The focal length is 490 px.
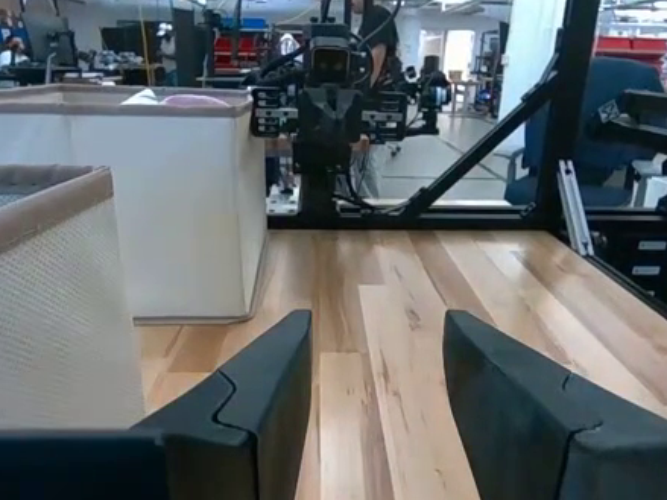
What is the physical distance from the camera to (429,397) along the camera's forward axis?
0.38 metres

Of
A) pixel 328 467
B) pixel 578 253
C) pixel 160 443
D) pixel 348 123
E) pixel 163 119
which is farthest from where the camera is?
pixel 578 253

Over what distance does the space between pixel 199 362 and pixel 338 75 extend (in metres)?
0.36

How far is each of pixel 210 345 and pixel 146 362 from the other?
55 mm

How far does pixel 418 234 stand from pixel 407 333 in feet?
0.99

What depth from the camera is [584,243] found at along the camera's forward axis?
693 millimetres

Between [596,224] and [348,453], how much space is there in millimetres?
630

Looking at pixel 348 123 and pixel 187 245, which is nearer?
pixel 187 245

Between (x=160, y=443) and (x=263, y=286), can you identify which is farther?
(x=263, y=286)

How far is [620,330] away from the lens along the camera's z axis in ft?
1.57

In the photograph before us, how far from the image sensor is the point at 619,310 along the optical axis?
1.714 feet

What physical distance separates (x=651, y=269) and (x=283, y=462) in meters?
0.89

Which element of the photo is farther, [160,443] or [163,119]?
[163,119]

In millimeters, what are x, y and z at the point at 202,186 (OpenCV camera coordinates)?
(-116, -57, 438)

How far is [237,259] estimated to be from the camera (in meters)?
0.46

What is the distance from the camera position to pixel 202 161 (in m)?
0.43

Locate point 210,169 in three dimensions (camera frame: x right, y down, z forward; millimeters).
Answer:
(-108, -71, 433)

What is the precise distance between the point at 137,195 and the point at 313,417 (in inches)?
9.82

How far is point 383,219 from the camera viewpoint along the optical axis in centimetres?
76.9

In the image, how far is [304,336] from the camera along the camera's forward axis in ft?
0.29

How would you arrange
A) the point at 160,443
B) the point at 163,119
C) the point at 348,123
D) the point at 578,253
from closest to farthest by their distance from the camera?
the point at 160,443, the point at 163,119, the point at 348,123, the point at 578,253

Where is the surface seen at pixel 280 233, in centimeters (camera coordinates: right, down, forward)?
(-8.0, -2.5, 74.4)

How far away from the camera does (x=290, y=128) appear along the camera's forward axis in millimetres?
576
